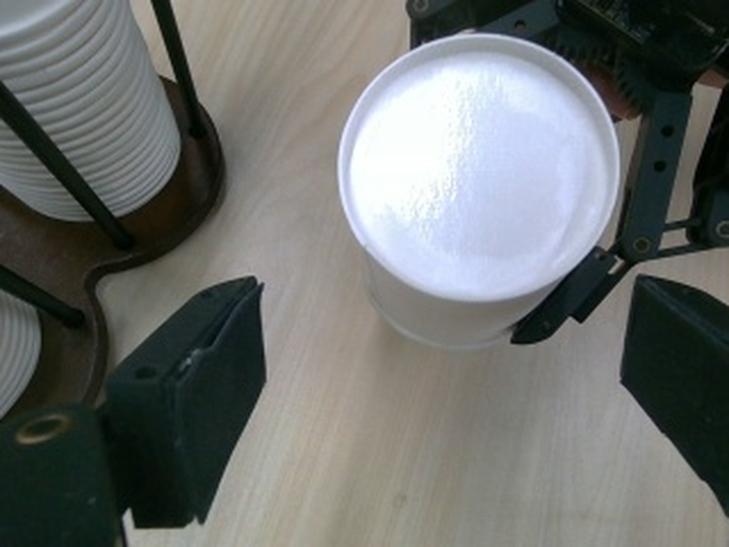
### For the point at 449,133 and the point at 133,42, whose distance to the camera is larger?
the point at 133,42

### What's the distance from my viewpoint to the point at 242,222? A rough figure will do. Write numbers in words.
twenty-four centimetres

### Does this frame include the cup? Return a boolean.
true

